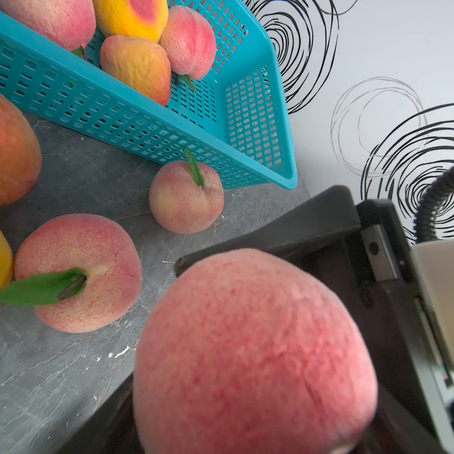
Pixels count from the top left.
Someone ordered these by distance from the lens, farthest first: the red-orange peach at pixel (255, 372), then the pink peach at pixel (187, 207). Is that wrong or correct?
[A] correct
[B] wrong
B
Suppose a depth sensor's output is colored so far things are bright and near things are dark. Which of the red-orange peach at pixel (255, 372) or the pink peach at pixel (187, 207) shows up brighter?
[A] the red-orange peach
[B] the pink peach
B
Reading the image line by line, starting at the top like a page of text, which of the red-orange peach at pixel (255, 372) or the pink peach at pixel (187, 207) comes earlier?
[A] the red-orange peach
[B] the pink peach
B
